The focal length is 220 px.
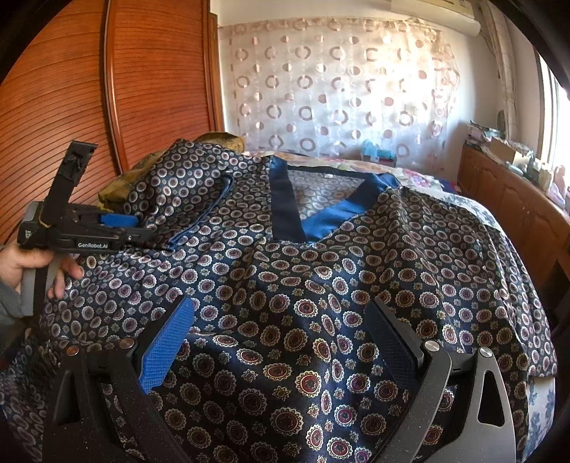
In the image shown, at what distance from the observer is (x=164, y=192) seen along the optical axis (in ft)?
0.91

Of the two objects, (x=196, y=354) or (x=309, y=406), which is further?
(x=196, y=354)

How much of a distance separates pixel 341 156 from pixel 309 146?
0.33m

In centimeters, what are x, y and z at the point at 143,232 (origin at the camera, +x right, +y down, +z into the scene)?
(-16.3, -0.5, 22.6)

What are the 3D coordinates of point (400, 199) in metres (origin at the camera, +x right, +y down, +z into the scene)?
(0.172, -0.053, 0.274)

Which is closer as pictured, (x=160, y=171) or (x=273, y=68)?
(x=160, y=171)

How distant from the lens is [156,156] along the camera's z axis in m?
0.37

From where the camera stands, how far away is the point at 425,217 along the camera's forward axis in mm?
241

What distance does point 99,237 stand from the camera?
0.16m

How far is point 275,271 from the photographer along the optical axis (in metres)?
0.17

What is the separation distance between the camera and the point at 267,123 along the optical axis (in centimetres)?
199.6

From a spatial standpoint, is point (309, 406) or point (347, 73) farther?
point (347, 73)

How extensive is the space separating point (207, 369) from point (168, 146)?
1.11 meters

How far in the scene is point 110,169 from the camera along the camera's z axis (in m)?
0.67

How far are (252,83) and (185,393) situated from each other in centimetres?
234.4

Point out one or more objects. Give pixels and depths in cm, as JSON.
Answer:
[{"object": "folded-in sleeve", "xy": [178, 199], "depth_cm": 29.2}, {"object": "curtain", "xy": [338, 89], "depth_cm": 159.9}]

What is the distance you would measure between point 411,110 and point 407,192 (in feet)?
6.02

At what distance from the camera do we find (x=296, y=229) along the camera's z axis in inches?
9.30
